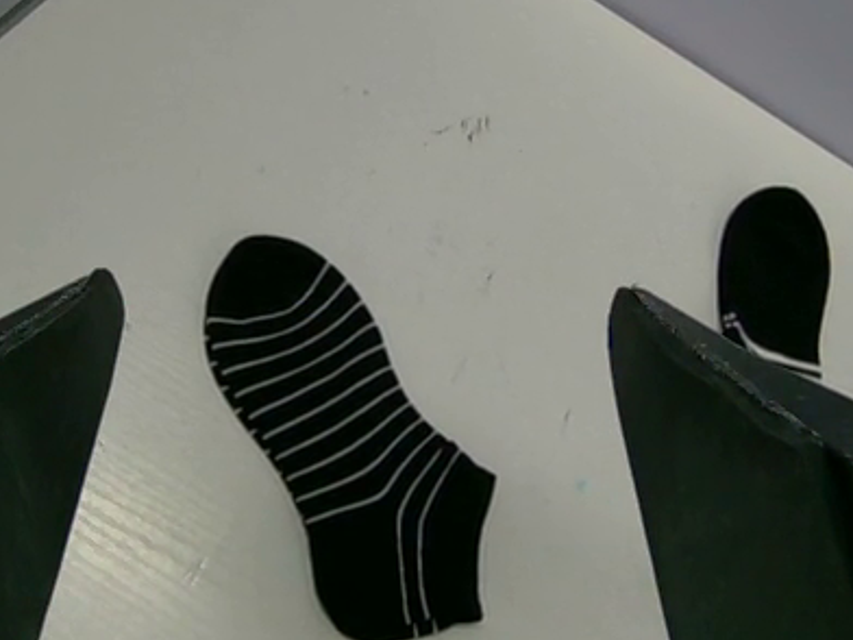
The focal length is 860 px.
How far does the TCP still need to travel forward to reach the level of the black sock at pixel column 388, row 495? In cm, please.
6.8

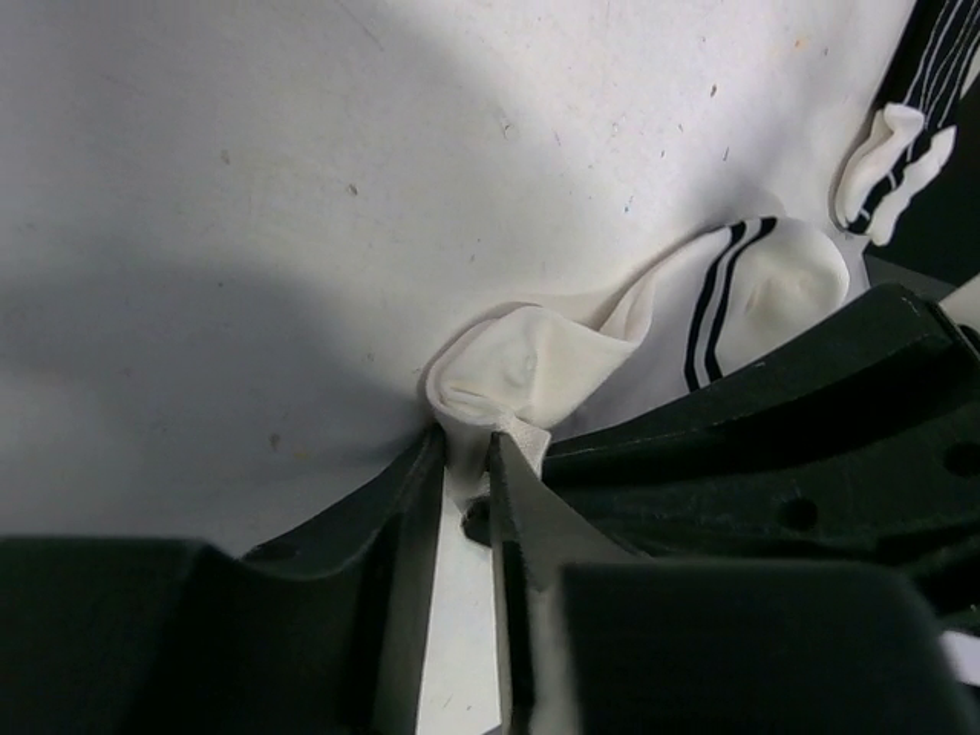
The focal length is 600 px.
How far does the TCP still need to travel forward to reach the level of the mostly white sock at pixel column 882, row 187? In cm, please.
15.7

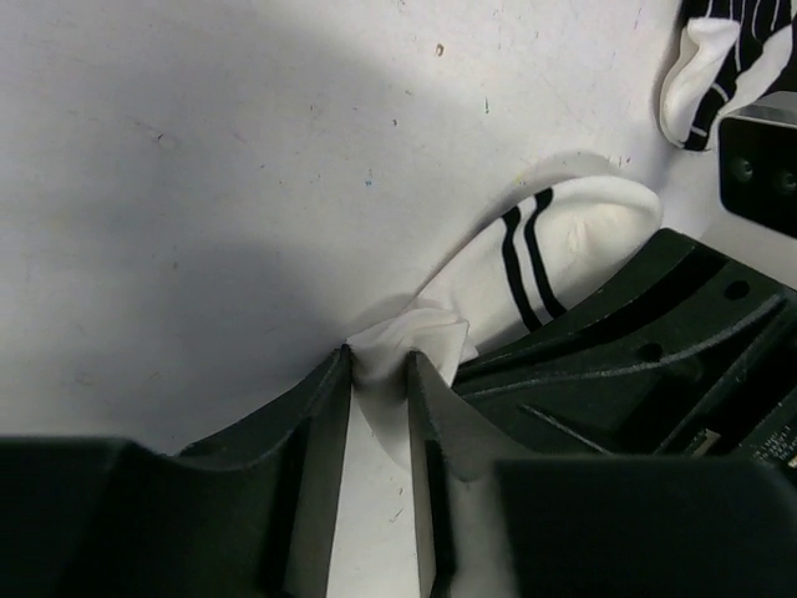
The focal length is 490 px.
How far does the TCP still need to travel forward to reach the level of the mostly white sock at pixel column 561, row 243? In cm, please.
6.2

